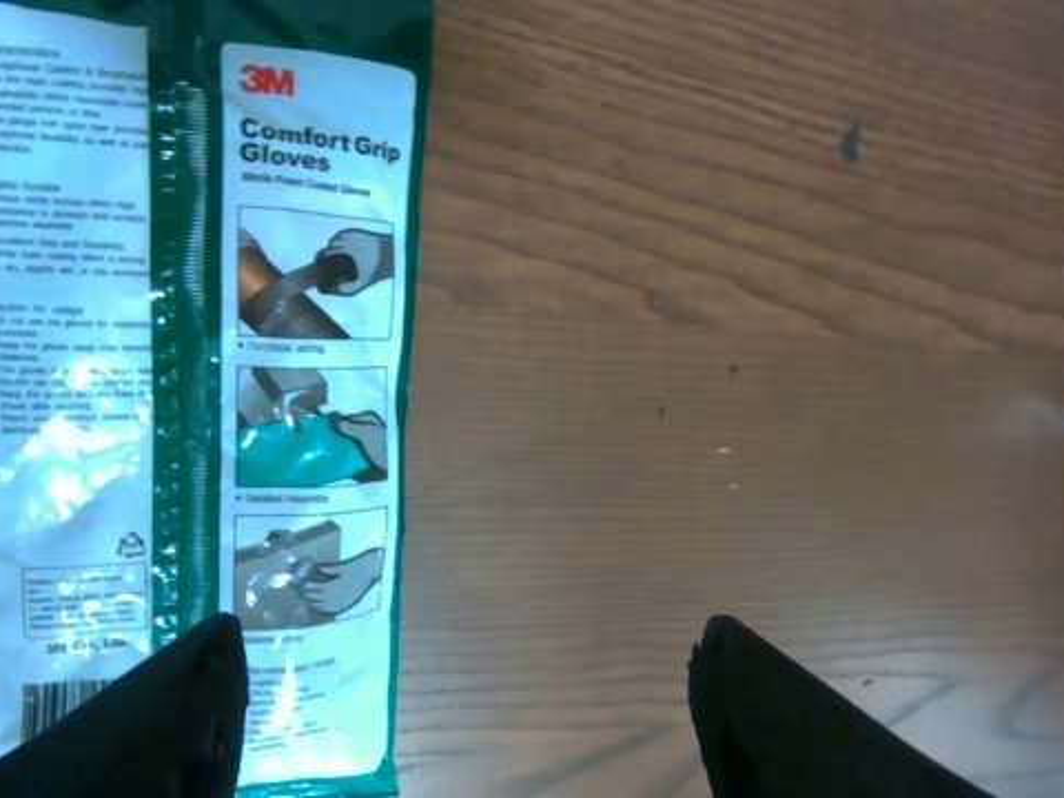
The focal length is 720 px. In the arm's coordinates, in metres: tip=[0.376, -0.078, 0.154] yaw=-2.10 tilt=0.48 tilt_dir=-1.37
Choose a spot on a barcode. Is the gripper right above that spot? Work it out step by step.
Barcode: pixel (47, 699)
Where the gripper would land: (296, 443)
Error right in the picture ~ -0.077 m
Error up in the picture ~ -0.079 m
Picture right, in the arm's axes = (cos(yaw), sin(yaw)) = (cos(-2.10), sin(-2.10)) = (-0.505, -0.863)
Picture up, in the arm's axes = (-sin(yaw), cos(yaw)) = (0.863, -0.505)
Move = error right * picture right + error up * picture up = -0.077 * (-0.505, -0.863) + (-0.079) * (0.863, -0.505) = (-0.029, 0.106) m
New position = tip + move = (0.376, -0.078) + (-0.029, 0.106) = (0.347, 0.028) m
Distance to move = sqrt((-0.029)**2 + 0.106**2) = 0.110 m
Lined up (within 0.02 m)? 0.110 >= 0.02, so no
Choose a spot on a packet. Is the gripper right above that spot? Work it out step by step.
Packet: pixel (180, 140)
Where the gripper would land: (296, 443)
Error right in the picture ~ -0.031 m
Error up in the picture ~ 0.090 m
Picture right, in the arm's axes = (cos(yaw), sin(yaw)) = (cos(-2.10), sin(-2.10)) = (-0.505, -0.863)
Picture up, in the arm's axes = (-sin(yaw), cos(yaw)) = (0.863, -0.505)
Move = error right * picture right + error up * picture up = -0.031 * (-0.505, -0.863) + 0.090 * (0.863, -0.505) = (0.093, -0.019) m
New position = tip + move = (0.376, -0.078) + (0.093, -0.019) = (0.469, -0.097) m
Distance to move = sqrt(0.093**2 + (-0.019)**2) = 0.095 m
Lined up (within 0.02 m)? 0.095 >= 0.02, so no
